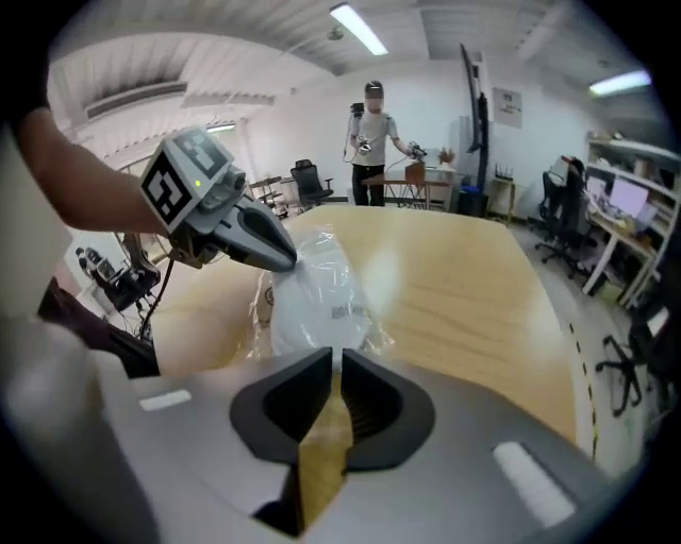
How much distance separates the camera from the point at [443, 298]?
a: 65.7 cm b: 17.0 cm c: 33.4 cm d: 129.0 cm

b

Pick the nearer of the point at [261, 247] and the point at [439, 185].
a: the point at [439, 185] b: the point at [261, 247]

b

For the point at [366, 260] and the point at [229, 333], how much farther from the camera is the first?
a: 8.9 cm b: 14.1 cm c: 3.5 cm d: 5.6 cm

a

